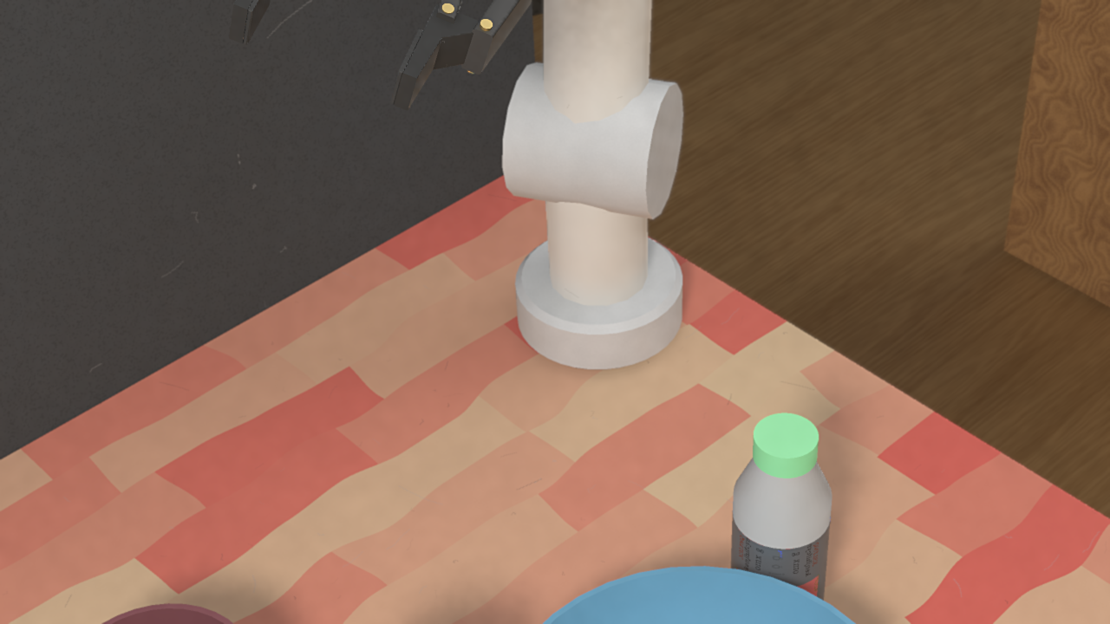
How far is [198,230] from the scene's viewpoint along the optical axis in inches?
42.04

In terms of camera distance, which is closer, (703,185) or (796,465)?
(796,465)

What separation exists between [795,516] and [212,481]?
1.132 feet

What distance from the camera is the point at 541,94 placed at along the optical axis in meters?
1.007

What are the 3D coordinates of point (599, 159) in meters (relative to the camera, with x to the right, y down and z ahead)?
(0.024, -0.082, 0.995)

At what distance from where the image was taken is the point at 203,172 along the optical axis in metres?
1.050

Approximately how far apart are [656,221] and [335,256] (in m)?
1.611

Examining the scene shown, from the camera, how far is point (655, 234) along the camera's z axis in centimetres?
271.6

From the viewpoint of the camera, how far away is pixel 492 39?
671 mm

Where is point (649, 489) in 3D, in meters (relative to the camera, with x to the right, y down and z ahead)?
(0.051, 0.097, 1.008)

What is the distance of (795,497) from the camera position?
2.808 feet

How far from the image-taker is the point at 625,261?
1.057 metres

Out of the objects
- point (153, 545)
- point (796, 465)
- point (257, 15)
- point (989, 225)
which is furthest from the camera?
point (989, 225)

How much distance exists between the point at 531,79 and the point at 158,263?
0.789 feet

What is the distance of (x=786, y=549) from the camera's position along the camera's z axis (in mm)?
869

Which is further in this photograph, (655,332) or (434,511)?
(655,332)

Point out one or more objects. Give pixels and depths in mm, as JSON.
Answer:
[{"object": "bottle", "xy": [783, 506], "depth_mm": 857}]

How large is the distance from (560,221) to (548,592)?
216 millimetres
